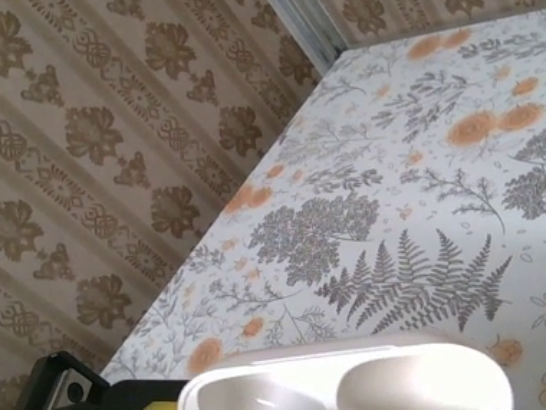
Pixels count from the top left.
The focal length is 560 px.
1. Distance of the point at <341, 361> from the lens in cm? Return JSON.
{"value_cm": 9.5}
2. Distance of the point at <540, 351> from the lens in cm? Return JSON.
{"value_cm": 31.0}
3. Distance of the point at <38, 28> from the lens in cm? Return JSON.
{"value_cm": 60.7}
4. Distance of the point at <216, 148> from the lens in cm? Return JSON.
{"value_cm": 74.3}
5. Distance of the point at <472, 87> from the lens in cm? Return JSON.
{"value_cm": 52.5}
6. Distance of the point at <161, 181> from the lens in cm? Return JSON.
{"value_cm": 70.0}
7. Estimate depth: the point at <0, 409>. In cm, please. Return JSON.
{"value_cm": 60.1}
